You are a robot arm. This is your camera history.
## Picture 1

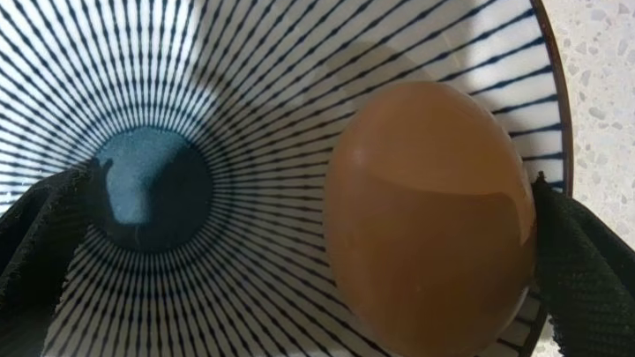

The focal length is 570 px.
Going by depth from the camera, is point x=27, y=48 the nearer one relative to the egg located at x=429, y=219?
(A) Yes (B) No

B

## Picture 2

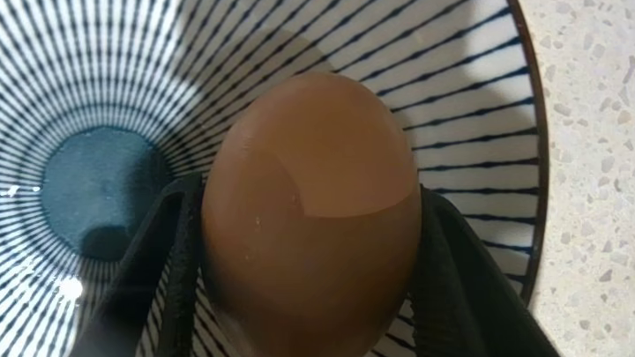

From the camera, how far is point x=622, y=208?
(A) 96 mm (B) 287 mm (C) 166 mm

C

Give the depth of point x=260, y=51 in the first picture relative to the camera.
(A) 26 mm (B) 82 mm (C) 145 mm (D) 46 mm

C

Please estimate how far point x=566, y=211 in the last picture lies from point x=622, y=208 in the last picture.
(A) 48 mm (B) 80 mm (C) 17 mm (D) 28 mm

C

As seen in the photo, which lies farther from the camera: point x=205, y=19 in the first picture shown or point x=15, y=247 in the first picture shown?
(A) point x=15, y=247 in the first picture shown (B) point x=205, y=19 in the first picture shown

B

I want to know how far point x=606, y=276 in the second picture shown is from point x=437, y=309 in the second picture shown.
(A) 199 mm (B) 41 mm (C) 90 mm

C

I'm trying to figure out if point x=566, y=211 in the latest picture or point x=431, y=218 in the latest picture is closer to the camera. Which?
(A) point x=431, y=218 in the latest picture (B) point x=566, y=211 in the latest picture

A

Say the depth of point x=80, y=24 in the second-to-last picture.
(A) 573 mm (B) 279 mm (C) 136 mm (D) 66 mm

C

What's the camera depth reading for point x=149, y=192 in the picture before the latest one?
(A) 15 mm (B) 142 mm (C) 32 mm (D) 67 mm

B

